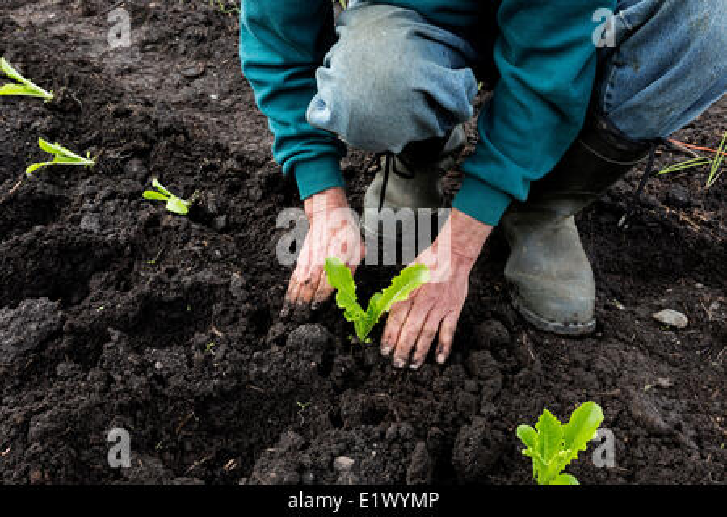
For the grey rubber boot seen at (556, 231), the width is 0.3 feet.
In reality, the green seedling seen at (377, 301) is 0.4 feet wide.
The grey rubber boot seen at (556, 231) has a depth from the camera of 4.5 feet.
